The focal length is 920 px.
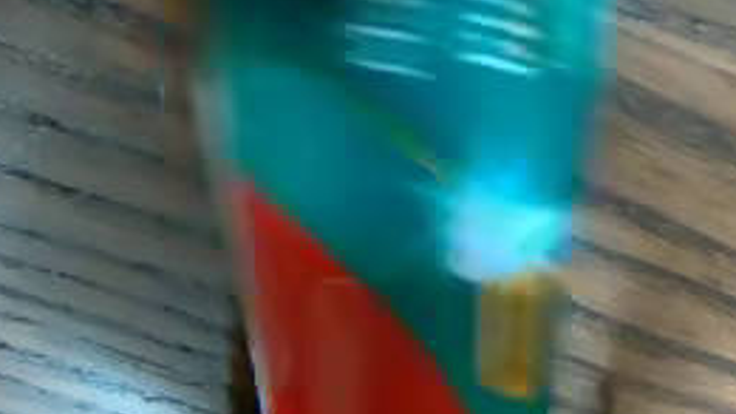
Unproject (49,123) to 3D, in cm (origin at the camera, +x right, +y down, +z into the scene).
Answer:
(-2.6, -0.7, 7.6)

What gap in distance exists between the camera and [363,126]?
0.071 m

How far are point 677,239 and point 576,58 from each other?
0.076 ft

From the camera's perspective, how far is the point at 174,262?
0.277 ft

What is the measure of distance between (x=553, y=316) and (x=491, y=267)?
0.039 ft

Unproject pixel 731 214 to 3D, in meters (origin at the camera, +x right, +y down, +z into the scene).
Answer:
(0.034, 0.001, 0.083)

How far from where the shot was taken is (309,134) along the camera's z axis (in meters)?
0.073

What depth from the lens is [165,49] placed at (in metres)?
0.073

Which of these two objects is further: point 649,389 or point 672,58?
point 649,389

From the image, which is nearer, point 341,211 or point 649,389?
point 341,211

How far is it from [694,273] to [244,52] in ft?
0.156

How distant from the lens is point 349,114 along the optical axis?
7.1 cm

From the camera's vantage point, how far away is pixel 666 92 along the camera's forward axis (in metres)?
0.076

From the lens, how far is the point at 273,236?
79mm

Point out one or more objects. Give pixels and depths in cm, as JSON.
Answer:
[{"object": "toothpaste tube", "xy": [380, 41], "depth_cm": 6.8}]

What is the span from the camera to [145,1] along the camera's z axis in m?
0.071

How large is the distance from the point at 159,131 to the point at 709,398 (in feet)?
0.204
